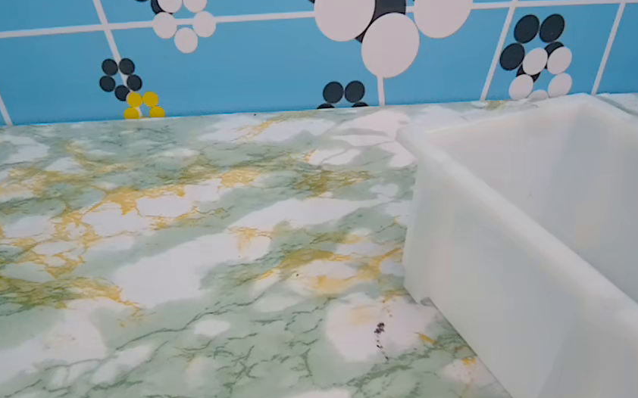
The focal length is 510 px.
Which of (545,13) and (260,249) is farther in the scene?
(545,13)

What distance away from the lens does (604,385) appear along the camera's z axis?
0.176m

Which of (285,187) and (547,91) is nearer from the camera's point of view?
(285,187)

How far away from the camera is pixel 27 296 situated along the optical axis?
10.26 inches

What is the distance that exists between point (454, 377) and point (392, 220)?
0.385 ft

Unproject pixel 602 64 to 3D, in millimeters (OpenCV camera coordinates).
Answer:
(285, -126, 567)

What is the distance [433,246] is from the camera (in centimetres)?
25.4

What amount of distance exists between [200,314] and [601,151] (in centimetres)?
22.5

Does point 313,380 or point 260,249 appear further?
point 260,249

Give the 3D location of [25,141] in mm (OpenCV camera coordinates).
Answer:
(-240, -45, 396)

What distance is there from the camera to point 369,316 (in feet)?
0.875

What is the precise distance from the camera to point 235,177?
0.368 metres

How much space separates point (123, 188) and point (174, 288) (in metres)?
0.110

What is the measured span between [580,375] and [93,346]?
0.683 feet

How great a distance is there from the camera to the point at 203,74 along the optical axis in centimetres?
47.5

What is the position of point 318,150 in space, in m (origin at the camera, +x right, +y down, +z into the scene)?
(-0.002, -0.035, 0.409)

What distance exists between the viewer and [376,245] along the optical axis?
1.033 ft

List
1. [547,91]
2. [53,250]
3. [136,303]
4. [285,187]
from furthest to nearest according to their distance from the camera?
1. [547,91]
2. [285,187]
3. [53,250]
4. [136,303]

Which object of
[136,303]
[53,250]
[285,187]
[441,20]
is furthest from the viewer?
[441,20]

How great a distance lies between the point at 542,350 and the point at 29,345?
231 millimetres

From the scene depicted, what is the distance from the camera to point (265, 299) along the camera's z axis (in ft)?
0.893

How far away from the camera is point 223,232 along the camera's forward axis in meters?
0.317

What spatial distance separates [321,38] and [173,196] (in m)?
0.222
